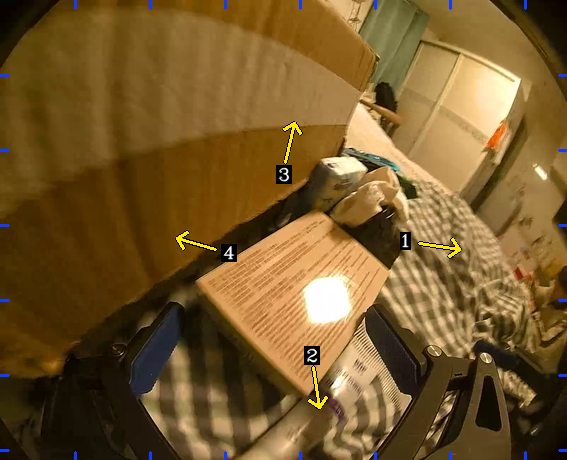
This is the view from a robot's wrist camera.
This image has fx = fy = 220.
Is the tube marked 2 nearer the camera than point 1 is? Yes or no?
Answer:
Yes
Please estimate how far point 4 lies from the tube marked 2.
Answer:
4.3 in
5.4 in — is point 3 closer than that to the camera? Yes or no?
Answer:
Yes
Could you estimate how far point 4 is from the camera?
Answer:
2.8 in
